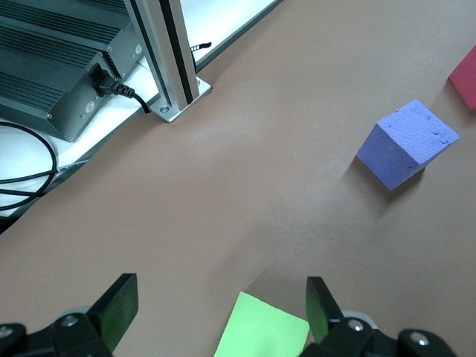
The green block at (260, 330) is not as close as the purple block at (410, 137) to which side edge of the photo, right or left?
right
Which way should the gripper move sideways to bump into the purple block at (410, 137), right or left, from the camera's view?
right
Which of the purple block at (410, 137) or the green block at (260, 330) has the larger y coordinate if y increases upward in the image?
the purple block
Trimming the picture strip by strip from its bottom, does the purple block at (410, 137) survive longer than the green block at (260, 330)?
yes
